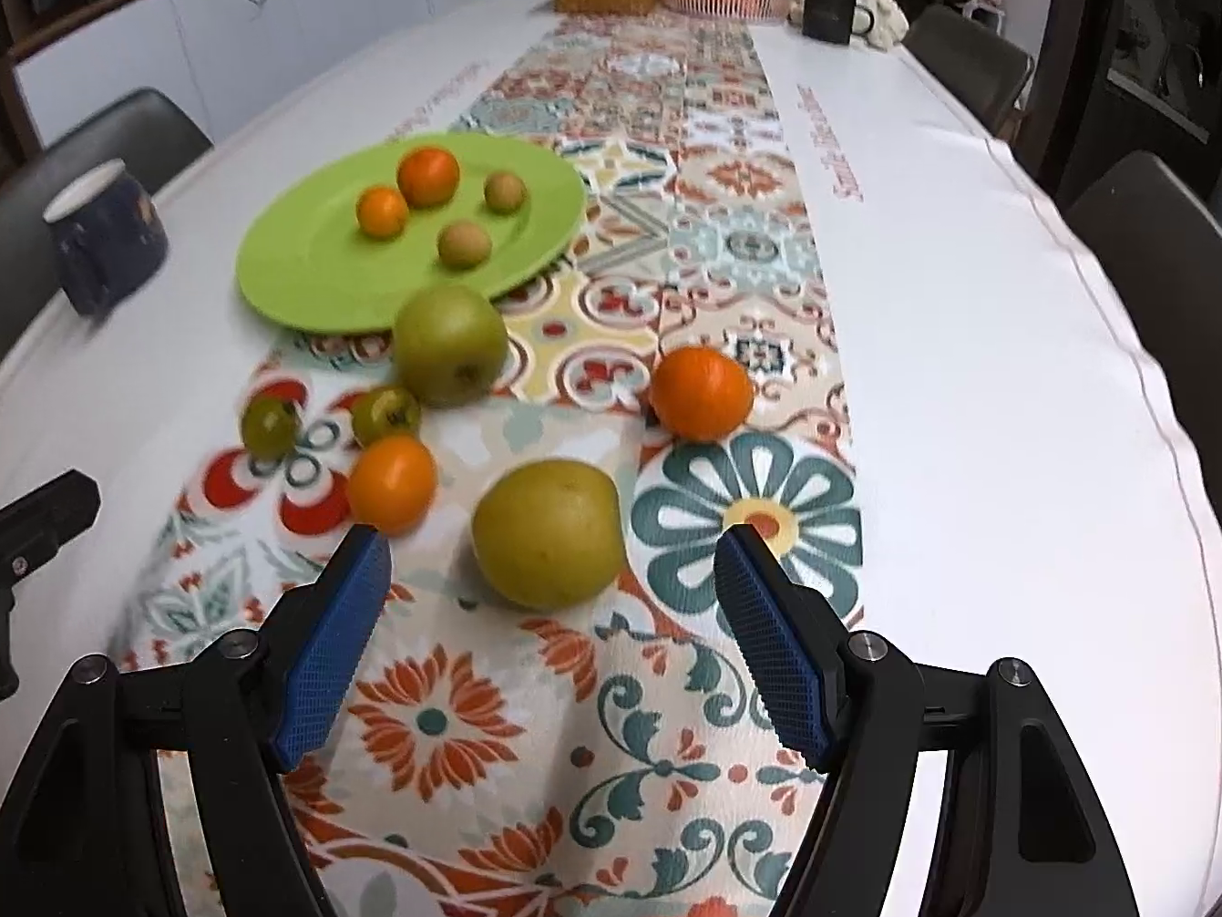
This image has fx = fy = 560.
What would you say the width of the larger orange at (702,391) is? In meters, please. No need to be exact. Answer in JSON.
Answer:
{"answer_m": 0.04}
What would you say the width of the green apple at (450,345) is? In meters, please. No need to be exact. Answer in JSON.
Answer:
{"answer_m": 0.05}
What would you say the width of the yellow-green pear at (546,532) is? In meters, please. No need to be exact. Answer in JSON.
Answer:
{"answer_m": 0.05}
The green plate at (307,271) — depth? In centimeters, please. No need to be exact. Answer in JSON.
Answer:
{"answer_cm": 31}
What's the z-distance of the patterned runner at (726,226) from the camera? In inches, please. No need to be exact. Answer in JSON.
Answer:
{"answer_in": 13}
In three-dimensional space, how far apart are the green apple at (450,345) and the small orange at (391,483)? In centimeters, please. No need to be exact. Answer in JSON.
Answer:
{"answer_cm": 6}
